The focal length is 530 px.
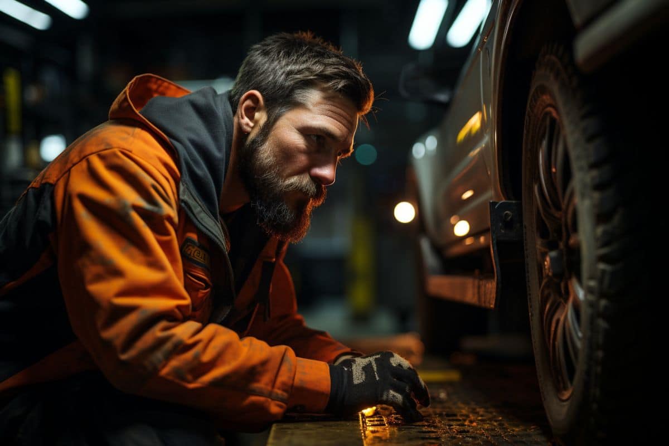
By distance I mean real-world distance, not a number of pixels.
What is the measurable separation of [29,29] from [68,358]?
3.45 meters

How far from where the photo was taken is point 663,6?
70cm

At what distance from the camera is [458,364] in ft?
9.09

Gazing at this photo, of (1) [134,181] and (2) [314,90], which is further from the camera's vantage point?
(2) [314,90]

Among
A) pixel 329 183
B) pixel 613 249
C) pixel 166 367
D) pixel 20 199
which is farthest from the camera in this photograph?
pixel 329 183

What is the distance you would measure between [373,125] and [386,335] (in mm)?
4309

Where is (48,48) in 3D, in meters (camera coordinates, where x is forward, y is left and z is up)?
(6.12, 3.32, 2.02)

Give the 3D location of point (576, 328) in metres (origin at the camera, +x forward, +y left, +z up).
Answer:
(1.03, -0.47, -0.20)

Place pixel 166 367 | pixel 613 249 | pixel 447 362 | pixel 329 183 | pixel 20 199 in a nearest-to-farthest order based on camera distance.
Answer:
1. pixel 613 249
2. pixel 166 367
3. pixel 20 199
4. pixel 329 183
5. pixel 447 362

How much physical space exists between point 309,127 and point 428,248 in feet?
5.15

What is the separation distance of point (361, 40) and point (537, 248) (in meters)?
9.64

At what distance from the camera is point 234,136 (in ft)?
5.62

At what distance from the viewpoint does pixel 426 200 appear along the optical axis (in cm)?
307

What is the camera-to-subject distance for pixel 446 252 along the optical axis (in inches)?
109

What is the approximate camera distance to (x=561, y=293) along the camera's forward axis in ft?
3.77

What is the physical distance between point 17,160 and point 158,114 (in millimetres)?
2980

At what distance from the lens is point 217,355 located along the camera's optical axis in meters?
1.21

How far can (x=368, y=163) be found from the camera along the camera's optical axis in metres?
10.9

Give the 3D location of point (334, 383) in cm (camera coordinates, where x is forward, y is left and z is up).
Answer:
(135, 0, -41)

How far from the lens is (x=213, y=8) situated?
317 inches

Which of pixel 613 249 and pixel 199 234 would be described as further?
pixel 199 234

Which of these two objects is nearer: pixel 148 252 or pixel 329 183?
pixel 148 252

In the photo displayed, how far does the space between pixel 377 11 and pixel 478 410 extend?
832cm
